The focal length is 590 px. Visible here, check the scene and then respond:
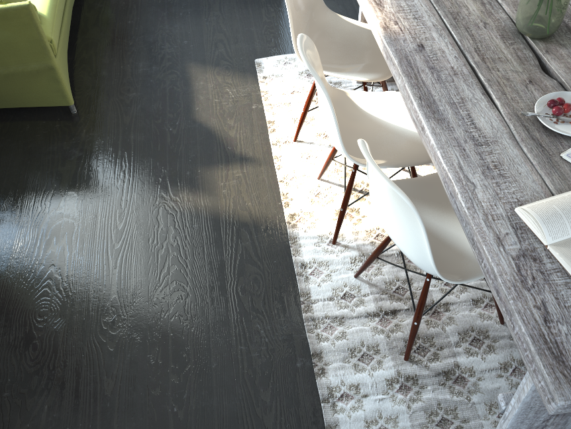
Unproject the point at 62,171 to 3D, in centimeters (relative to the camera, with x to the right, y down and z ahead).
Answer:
(-106, -21, 277)

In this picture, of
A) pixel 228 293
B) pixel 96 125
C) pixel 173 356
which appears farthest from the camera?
pixel 96 125

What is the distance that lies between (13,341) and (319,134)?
5.37 ft

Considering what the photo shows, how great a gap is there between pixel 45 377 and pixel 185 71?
1.89 metres

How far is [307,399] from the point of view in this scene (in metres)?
1.96

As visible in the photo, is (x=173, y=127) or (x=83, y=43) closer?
(x=173, y=127)

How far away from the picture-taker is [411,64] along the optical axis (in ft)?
6.21

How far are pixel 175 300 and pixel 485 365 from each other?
114 centimetres

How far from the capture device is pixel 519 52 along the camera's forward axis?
192cm

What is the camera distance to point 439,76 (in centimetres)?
184

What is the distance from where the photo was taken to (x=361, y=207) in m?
2.55

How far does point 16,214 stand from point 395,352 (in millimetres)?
1740

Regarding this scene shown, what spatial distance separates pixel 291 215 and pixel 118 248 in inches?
29.2

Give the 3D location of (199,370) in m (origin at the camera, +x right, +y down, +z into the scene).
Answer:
(-0.30, 0.55, 2.04)

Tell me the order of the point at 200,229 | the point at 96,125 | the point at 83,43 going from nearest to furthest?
the point at 200,229 → the point at 96,125 → the point at 83,43

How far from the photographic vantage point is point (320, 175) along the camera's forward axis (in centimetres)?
264

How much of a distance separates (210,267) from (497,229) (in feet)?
4.09

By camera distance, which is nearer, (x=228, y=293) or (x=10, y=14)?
(x=228, y=293)

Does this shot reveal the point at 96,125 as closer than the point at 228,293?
No

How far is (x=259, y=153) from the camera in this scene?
9.23 feet

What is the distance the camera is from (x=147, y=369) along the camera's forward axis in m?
2.05

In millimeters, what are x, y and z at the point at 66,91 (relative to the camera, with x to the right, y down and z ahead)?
(-1122, -631, 2984)

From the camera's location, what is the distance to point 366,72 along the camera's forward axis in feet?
8.19
